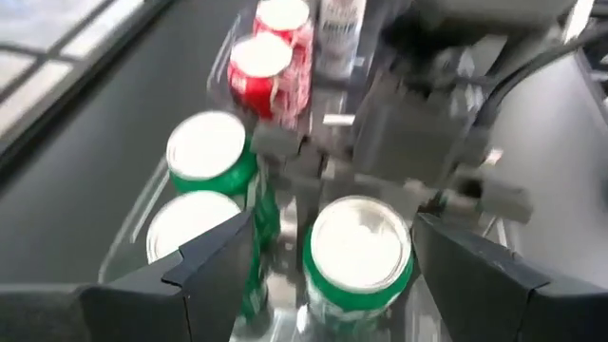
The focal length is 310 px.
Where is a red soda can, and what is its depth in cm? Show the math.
Position in the image: (262, 80)
Opposite edges: (228, 76), (294, 76)
Apparent size = 294 − 228 = 66 px
Actual size ≈ 5.8 cm
Depth = focal length × actual size ÷ apparent size = 310 × 5.8 ÷ 66 = 27.2 cm
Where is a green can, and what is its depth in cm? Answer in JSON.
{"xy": [212, 160], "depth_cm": 20.2}
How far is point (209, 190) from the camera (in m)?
0.204
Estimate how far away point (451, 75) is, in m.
0.188
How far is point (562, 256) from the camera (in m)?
0.318
